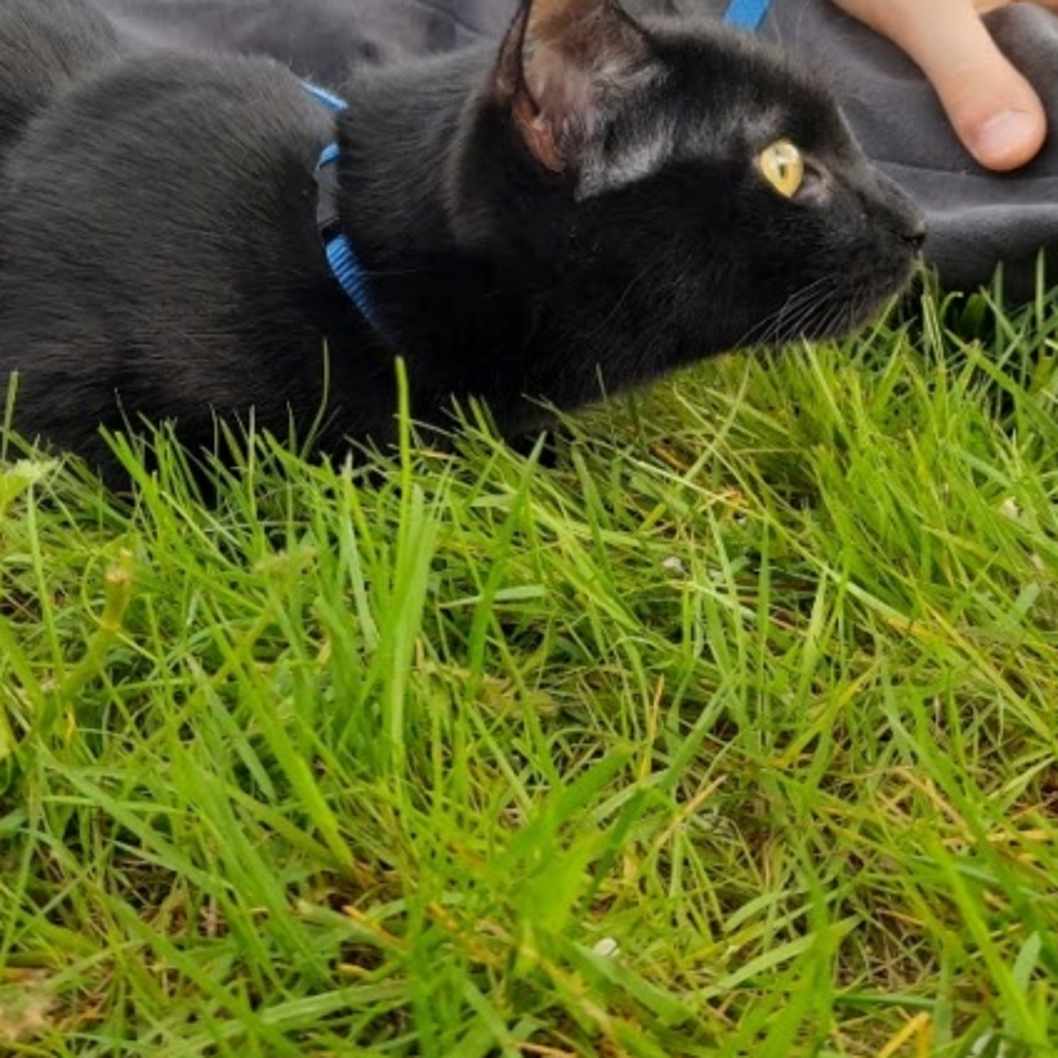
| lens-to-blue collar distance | 22.3 inches |
